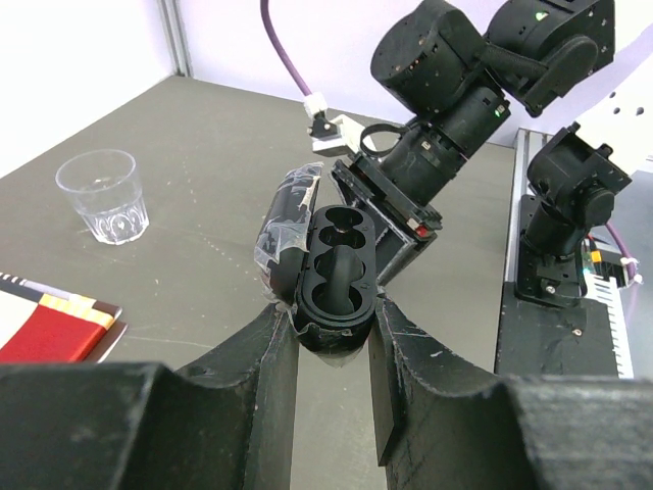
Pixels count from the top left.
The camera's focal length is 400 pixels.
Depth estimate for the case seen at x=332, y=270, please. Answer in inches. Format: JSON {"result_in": 4.8}
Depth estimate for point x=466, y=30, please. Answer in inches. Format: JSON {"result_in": 10.6}
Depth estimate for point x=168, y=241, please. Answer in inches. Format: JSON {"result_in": 19.6}
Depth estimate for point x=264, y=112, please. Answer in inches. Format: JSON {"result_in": 29.3}
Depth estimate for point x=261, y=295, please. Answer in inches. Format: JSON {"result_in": 17.5}
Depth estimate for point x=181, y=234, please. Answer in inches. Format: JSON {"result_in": 20.0}
